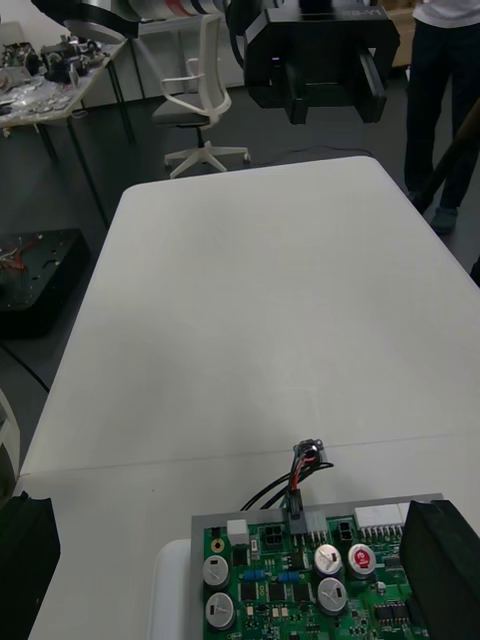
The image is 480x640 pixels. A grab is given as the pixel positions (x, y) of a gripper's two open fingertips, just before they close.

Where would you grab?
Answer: [[264, 507], [343, 502]]

